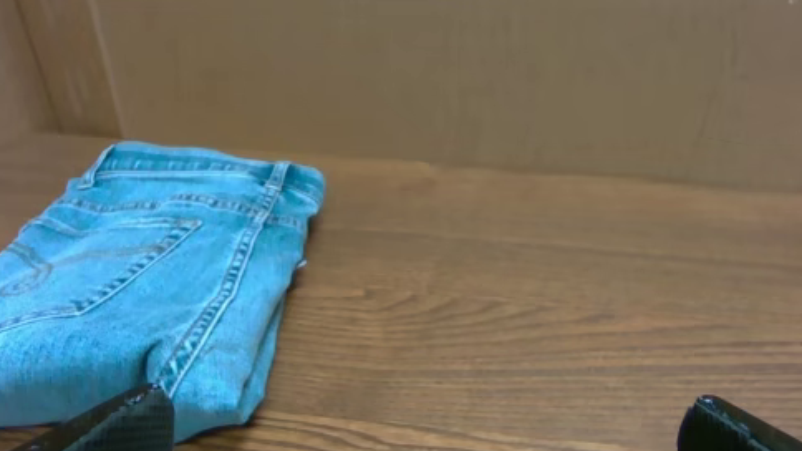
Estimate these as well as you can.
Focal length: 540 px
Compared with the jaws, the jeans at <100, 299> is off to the left.
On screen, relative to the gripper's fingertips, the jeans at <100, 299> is higher.
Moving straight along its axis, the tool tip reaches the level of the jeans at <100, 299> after 179 mm.
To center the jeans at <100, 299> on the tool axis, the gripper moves 185 mm left and 97 mm down.
